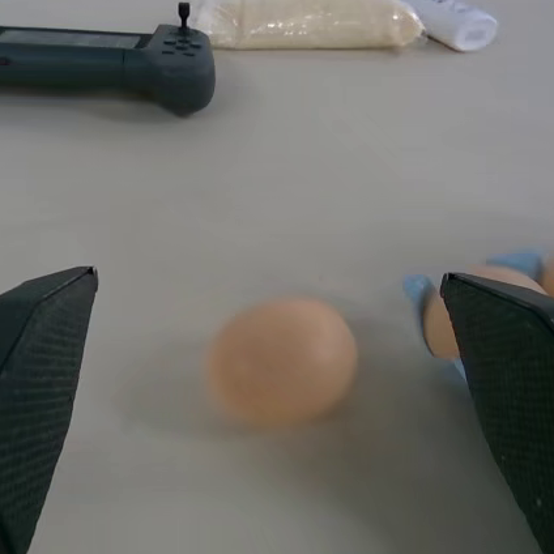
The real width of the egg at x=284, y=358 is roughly 49 mm.
